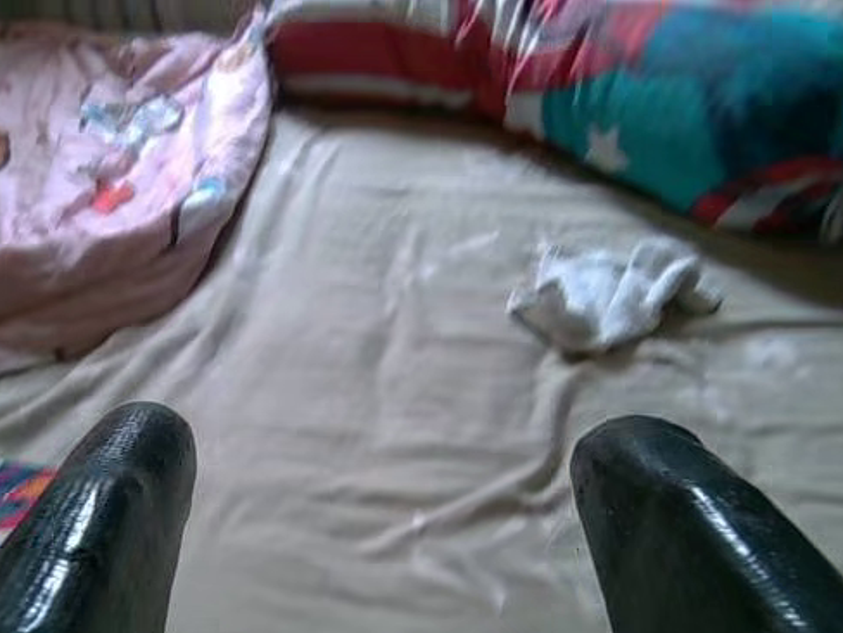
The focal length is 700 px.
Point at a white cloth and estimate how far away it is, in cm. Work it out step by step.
Pixel: (593, 301)
Opposite edges: (508, 305), (716, 287)
Apparent size = √((716 - 508)² + (305 - 287)²) = 209 px
Actual size ≈ 20.2 cm
Distance = focal length · actual size / apparent size = 700 · 20.2 / 209 = 67.7 cm
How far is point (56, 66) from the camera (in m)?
1.225
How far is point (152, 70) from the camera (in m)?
1.124
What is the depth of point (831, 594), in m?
0.061
